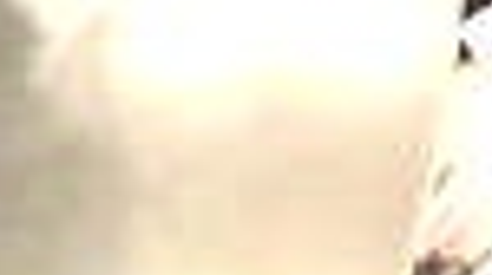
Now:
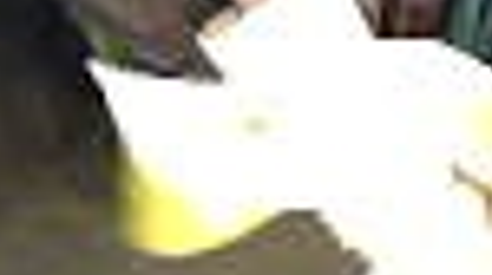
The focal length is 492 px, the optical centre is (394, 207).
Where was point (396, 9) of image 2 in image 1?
out of view
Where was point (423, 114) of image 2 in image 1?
out of view
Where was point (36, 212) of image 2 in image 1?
out of view
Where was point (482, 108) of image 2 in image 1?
out of view
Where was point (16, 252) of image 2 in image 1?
out of view
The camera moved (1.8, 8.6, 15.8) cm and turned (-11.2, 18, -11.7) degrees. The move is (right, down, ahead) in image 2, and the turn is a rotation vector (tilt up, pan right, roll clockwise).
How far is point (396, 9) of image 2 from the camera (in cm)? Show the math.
In image 1: out of view, so can't triangulate
Depth by eye ≈ 35.9 cm
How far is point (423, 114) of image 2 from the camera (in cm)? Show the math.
In image 1: out of view, so can't triangulate
Depth by eye ≈ 33.7 cm
